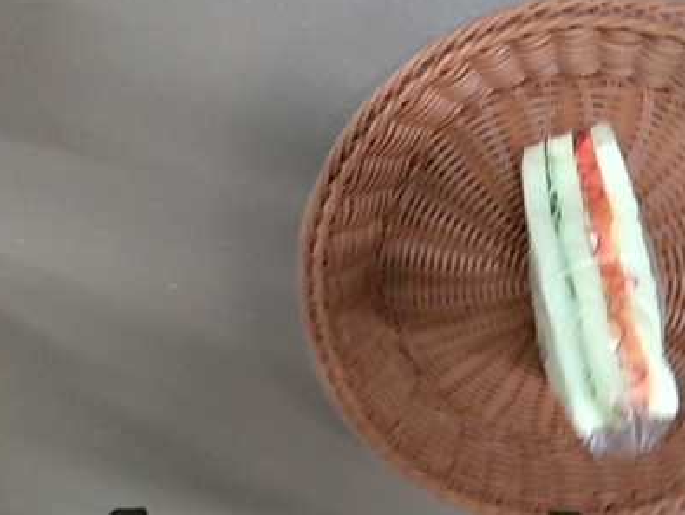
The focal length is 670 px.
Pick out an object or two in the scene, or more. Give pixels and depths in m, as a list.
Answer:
- sandwich (599, 286): 0.294 m
- basket (417, 312): 0.402 m

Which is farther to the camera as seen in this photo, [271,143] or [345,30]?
[271,143]

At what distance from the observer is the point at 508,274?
0.38 meters

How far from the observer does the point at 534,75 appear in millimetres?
346

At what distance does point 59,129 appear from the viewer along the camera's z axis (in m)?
0.43

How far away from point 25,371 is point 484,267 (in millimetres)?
333

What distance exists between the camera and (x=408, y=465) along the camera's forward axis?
0.39 meters

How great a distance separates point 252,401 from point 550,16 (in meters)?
0.30

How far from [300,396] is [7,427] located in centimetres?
22.7

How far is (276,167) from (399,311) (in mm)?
113

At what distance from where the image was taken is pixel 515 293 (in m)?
0.38

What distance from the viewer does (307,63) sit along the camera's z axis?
389mm

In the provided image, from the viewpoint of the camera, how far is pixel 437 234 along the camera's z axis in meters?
0.39

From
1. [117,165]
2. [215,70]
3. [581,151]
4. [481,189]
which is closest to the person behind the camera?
[581,151]

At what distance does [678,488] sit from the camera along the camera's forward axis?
1.186 feet

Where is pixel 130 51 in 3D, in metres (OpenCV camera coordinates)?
(-0.121, -0.118, 0.408)

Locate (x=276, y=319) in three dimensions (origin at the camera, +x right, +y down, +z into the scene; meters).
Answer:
(-0.042, 0.041, 0.439)

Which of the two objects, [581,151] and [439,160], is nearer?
[581,151]
